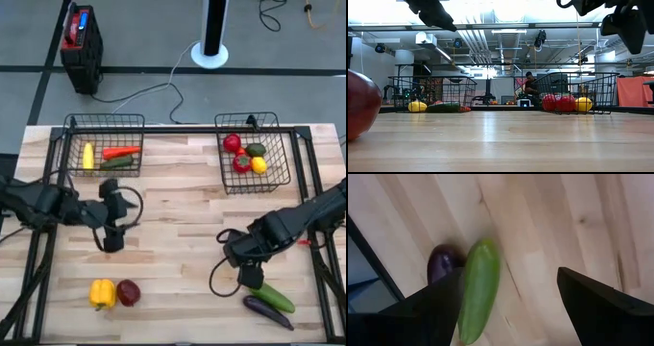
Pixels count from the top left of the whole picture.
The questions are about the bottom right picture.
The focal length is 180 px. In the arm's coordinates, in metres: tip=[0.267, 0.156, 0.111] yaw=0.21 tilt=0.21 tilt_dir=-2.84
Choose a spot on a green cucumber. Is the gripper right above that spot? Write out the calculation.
Green cucumber: at (479, 288)
Where the gripper would land: (526, 227)
Gap right in the image: about -0.050 m
Gap up in the image: about -0.068 m
Image right, in the arm's axes = (cos(yaw), sin(yaw)) = (cos(0.21), sin(0.21)) = (0.978, 0.208)
Image up, in the arm's axes = (-sin(yaw), cos(yaw)) = (-0.208, 0.978)
Move = gap right * image right + gap up * image up = -0.050 * (0.978, 0.208) + (-0.068) * (-0.208, 0.978) = (-0.035, -0.077) m
Goal = tip + move = (0.267, 0.156) + (-0.035, -0.077) = (0.232, 0.079) m
Length of the move = sqrt((-0.035)^2 + (-0.077)^2) = 0.085 m
Lined up (within 0.02 m)? 0.085 >= 0.02, so no
